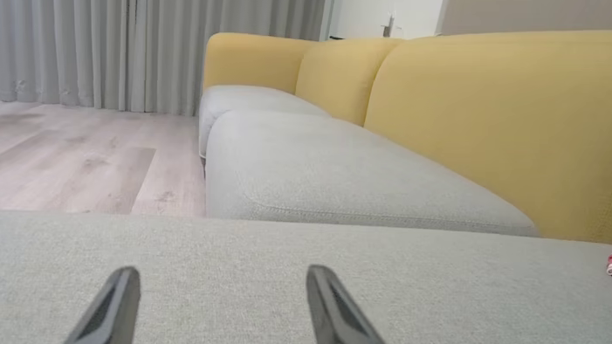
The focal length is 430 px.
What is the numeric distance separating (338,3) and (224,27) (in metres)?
0.886

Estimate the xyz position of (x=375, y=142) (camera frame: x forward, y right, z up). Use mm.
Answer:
(1195, 176, 72)

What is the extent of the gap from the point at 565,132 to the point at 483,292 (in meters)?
0.607

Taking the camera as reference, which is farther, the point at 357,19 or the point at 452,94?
the point at 357,19

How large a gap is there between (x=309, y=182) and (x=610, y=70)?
0.531 m

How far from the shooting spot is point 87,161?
75.13 inches

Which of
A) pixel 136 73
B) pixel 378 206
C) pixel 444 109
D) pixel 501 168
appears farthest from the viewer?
pixel 136 73

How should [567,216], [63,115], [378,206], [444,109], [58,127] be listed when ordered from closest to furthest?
[378,206] < [567,216] < [444,109] < [58,127] < [63,115]

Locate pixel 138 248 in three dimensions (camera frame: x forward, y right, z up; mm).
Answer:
(360, -149, -66)

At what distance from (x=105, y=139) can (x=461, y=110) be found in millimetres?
1950

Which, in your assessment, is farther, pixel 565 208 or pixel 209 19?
pixel 209 19

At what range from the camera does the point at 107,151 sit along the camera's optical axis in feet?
6.958

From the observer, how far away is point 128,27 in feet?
11.113

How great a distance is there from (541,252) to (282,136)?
666mm

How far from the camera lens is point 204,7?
3.491 metres

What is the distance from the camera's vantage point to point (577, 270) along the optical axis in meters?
0.483

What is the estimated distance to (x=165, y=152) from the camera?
90.40 inches

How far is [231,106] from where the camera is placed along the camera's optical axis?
1788 millimetres

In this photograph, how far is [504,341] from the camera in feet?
1.025

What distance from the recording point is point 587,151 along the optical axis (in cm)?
82.6

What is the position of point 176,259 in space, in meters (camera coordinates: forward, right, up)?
(0.349, -0.109, -0.074)

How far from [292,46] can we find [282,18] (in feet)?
3.039

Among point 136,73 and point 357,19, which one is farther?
point 136,73
